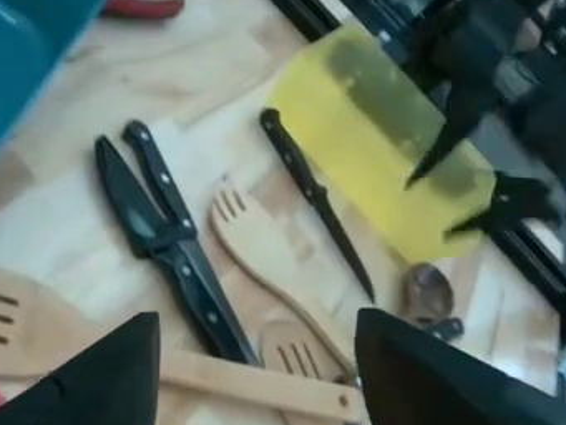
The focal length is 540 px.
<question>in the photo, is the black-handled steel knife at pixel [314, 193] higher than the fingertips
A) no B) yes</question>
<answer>B</answer>
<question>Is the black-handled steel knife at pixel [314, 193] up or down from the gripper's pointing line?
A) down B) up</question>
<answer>A</answer>
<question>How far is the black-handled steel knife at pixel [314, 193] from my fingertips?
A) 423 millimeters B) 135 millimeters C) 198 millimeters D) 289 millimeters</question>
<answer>A</answer>
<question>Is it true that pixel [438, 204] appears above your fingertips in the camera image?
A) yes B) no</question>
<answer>A</answer>
